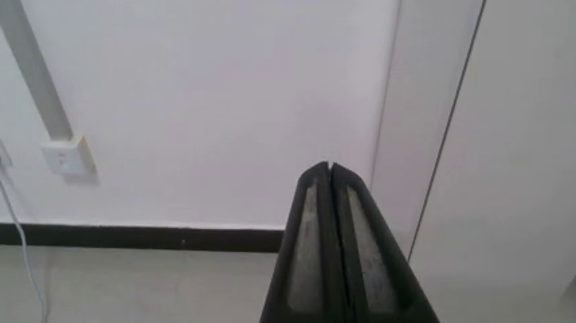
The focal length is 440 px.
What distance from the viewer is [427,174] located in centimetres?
45.9

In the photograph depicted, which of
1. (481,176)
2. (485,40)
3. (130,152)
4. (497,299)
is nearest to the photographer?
(485,40)

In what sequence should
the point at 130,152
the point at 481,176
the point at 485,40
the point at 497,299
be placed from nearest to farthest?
the point at 485,40, the point at 481,176, the point at 497,299, the point at 130,152

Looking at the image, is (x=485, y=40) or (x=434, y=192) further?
(x=434, y=192)

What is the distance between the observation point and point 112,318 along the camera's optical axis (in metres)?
0.790

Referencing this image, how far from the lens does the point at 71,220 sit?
0.860 metres

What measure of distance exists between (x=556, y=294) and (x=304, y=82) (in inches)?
18.63

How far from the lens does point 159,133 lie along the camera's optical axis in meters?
0.735

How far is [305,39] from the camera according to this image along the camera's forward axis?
639 millimetres

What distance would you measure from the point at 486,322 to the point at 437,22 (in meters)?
0.456

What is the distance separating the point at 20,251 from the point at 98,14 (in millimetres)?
547

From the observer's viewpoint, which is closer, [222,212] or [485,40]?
[485,40]

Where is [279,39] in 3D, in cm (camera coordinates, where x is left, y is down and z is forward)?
(1.2, -17.2, 64.1)

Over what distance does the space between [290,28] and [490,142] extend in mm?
328

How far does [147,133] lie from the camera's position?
736 millimetres

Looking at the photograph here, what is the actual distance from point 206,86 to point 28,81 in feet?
0.851

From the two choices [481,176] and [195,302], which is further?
[195,302]

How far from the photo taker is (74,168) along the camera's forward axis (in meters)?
0.754

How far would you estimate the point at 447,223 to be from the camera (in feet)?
1.626

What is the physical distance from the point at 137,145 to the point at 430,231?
0.499 m

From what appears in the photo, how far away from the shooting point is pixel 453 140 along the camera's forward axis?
1.388 ft

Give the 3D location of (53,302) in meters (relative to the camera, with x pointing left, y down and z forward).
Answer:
(0.445, 0.267, 0.810)

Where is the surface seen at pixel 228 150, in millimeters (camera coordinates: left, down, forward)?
(101, -17, 756)
